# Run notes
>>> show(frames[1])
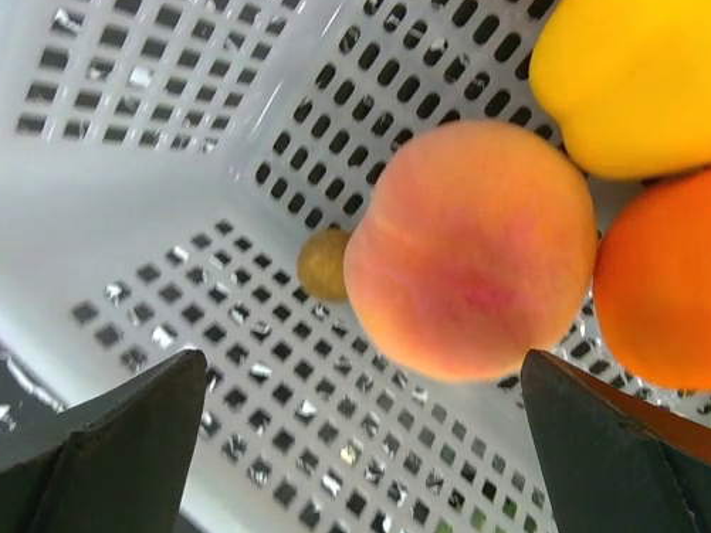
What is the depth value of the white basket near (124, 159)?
193 millimetres
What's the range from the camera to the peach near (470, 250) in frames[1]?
150 millimetres
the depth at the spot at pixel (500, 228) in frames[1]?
148 millimetres
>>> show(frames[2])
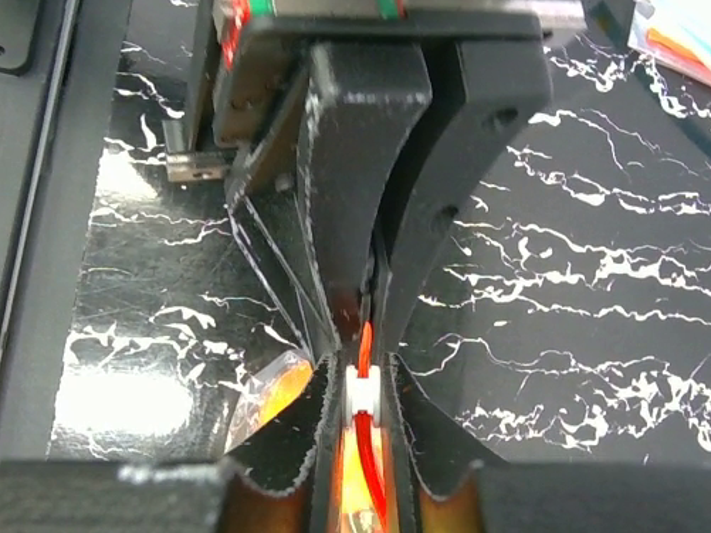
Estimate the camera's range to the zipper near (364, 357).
152 millimetres
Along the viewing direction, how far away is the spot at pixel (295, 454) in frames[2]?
82 millimetres
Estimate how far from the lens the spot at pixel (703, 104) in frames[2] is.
494 millimetres
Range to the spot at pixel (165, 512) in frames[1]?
119 millimetres
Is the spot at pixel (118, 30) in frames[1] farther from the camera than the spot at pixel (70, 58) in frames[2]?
no
